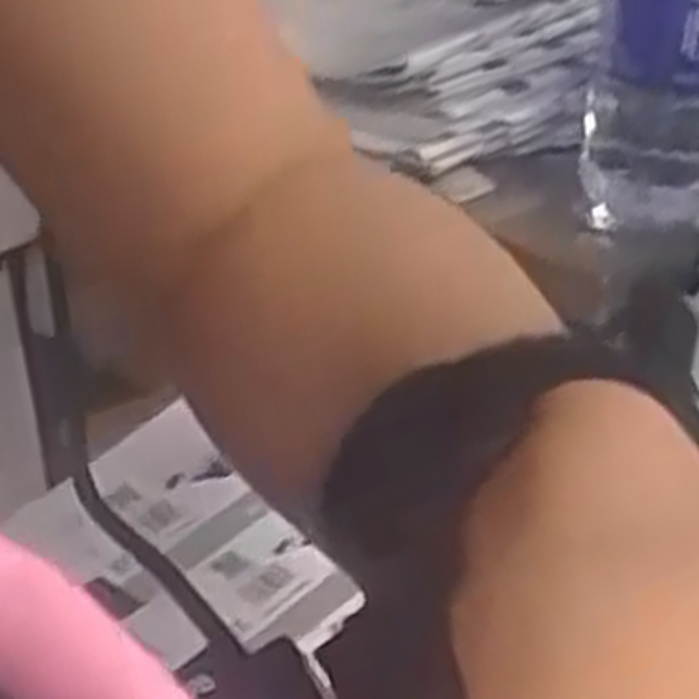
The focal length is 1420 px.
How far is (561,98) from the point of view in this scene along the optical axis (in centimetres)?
68.9

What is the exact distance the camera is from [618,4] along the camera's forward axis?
2.032 ft

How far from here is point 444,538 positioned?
0.201 meters

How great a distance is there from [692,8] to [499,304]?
38.6 centimetres

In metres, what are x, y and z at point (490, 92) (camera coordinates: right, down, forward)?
(0.064, -0.116, 0.643)

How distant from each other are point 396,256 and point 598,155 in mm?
362

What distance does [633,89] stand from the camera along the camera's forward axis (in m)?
0.628

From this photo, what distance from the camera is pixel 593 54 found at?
686mm

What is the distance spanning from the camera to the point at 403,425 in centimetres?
21.8

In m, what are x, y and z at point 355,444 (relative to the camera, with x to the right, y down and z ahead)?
(0.001, 0.015, 0.225)

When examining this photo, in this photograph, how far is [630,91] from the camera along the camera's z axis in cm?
62.8

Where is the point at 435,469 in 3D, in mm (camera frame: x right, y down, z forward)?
(13, 18, 207)

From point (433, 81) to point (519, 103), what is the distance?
4.4cm

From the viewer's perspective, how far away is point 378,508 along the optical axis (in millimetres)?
215

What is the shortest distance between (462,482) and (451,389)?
0.067 ft

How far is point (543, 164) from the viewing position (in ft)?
2.333
